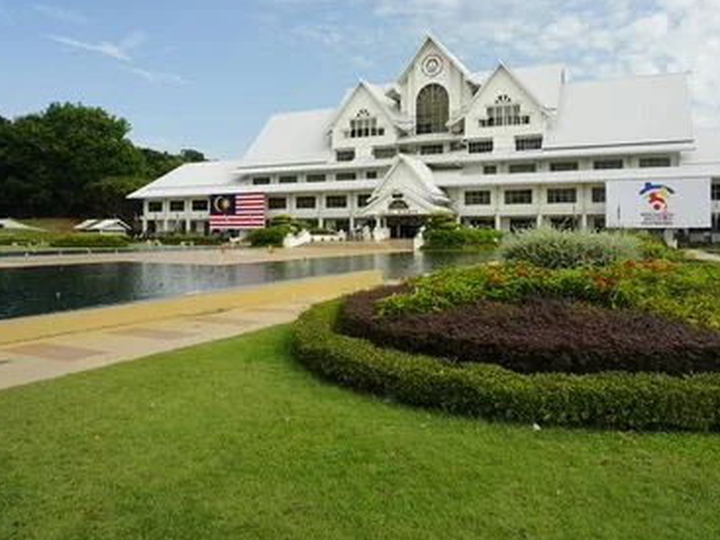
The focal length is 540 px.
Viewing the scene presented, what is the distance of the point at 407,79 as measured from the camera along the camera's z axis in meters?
47.5

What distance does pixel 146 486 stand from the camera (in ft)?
12.5

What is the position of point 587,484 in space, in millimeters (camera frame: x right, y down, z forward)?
(1470, 1369, 3378)

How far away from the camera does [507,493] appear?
3.34 metres

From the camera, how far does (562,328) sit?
540 centimetres

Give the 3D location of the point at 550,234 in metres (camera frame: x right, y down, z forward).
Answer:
(3.63, -0.67, 9.77)

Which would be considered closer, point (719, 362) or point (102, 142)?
point (719, 362)

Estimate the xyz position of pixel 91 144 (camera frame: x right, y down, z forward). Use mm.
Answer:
(-28081, -13637, 61345)

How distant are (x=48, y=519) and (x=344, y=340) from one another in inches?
132

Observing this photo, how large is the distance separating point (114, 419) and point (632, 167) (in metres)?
39.7

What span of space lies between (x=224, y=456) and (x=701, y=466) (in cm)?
336

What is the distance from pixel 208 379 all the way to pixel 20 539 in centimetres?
288

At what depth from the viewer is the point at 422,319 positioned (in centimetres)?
618

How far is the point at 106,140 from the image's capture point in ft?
205

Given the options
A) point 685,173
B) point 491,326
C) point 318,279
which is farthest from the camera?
point 685,173

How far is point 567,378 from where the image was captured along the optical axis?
4613mm

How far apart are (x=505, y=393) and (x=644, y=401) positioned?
1.12 metres

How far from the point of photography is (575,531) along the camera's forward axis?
9.53 ft

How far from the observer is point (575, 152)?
38.3 m

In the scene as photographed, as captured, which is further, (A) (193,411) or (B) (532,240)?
(B) (532,240)

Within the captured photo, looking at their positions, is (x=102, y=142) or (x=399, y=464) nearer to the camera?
(x=399, y=464)

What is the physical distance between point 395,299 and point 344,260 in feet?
66.0

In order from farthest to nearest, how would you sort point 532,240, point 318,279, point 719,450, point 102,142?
point 102,142
point 318,279
point 532,240
point 719,450
